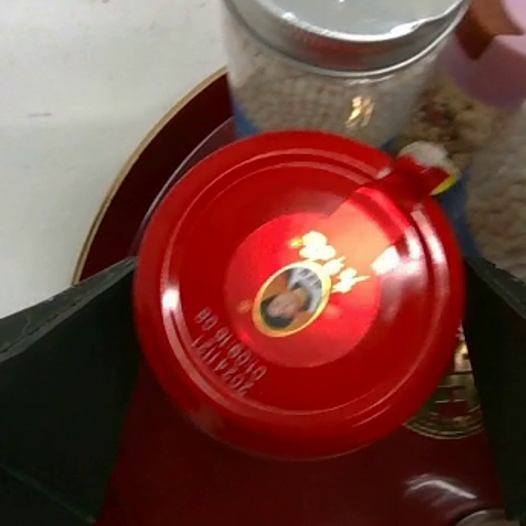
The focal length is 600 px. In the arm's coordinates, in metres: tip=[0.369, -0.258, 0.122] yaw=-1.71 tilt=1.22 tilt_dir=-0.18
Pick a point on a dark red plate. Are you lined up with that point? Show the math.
Dark red plate: at (192, 500)
Where the gripper would land if lowered vertically: (303, 271)
Error right in the image ≈ -0.032 m
Error up in the image ≈ -0.066 m
Image right, in the arm's axes = (cos(yaw), sin(yaw)) = (cos(-1.71), sin(-1.71)) = (-0.139, -0.990)
Image up, in the arm's axes = (-sin(yaw), cos(yaw)) = (0.990, -0.139)
Move = error right · image right + error up · image up = -0.032 · (-0.139, -0.990) + (-0.066) · (0.990, -0.139) = (-0.061, 0.041) m
New position = tip + move = (0.369, -0.258) + (-0.061, 0.041) = (0.308, -0.217) m
Length of the move = √((-0.061)² + 0.041²) = 0.073 m
Lined up (within 0.02 m)? 0.073 ≥ 0.02, so no
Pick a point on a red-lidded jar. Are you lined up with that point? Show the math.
Red-lidded jar: at (298, 288)
Where the gripper would land if lowered vertically: (303, 271)
Error right in the image ≈ -0.004 m
Error up in the image ≈ -0.011 m
Image right, in the arm's axes = (cos(yaw), sin(yaw)) = (cos(-1.71), sin(-1.71)) = (-0.139, -0.990)
Image up, in the arm's axes = (-sin(yaw), cos(yaw)) = (0.990, -0.139)
Move = error right · image right + error up · image up = -0.004 · (-0.139, -0.990) + (-0.011) · (0.990, -0.139) = (-0.010, 0.005) m
New position = tip + move = (0.369, -0.258) + (-0.010, 0.005) = (0.359, -0.253) m
Length of the move = √((-0.010)² + 0.005²) = 0.011 m
Lined up (within 0.02 m)? 0.011 < 0.02, so yes
